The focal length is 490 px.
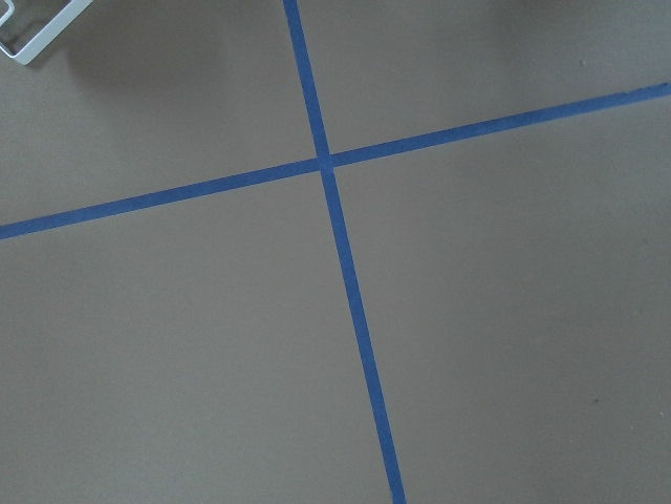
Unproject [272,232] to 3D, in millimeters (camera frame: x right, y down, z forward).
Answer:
(-47, -16, 361)

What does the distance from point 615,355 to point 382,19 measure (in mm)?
304

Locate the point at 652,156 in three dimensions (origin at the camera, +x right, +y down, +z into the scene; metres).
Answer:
(0.236, -0.073, 0.362)

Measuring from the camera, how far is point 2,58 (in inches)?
14.09

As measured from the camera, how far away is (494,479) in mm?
362

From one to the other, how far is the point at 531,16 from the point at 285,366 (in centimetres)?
31.7

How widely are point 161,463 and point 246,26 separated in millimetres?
329

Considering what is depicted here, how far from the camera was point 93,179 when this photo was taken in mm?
359

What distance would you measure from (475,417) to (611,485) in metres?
0.115

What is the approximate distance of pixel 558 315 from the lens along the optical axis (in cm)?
36.2

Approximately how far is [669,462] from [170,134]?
1.459 ft

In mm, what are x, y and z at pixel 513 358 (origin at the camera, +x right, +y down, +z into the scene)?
(131, 77, 362)

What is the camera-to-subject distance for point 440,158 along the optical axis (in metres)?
0.361

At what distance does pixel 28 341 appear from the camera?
360mm

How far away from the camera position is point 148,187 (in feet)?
1.181

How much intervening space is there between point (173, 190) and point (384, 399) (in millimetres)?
219

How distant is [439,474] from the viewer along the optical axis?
0.362m

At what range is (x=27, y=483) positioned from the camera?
1.182 ft
